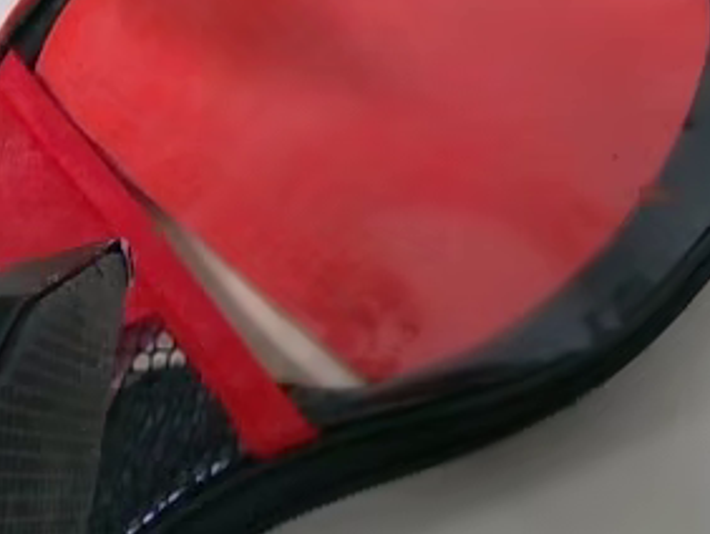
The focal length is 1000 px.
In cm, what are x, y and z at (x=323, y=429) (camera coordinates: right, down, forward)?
(-0.6, 3.0, 19.0)

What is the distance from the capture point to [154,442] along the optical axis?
190 mm

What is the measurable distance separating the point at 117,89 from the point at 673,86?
0.12m

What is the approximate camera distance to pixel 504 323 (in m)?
0.20

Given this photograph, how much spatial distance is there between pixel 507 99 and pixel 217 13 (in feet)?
0.24

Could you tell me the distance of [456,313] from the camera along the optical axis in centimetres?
20.1

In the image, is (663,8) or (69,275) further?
(663,8)

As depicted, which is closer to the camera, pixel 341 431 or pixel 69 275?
pixel 69 275

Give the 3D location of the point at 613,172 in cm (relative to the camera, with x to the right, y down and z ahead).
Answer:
(5.4, -2.0, 20.6)

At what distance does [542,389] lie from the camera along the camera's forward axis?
190 mm

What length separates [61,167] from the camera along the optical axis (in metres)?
0.21

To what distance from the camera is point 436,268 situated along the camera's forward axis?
0.21 m

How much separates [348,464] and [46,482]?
0.11m

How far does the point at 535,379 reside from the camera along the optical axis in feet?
0.62

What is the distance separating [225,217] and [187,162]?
1.7 cm

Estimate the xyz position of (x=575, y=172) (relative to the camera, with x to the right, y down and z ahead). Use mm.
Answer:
(46, -20, 208)

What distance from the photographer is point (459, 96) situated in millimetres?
220

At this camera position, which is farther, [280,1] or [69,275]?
[280,1]

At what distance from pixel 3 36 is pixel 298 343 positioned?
0.341ft

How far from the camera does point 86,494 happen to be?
9.3cm

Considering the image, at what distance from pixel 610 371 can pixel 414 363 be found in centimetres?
3.8
